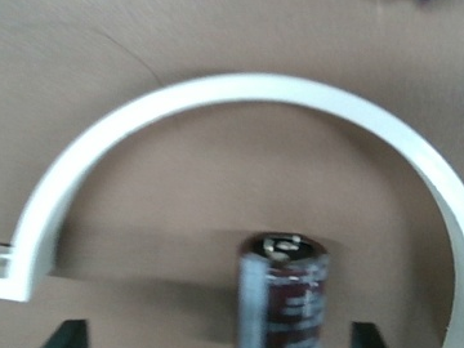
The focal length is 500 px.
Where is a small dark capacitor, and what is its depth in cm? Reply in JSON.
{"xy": [284, 311], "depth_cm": 16.2}
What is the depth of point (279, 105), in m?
0.173
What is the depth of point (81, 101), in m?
0.174
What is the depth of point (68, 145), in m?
0.178
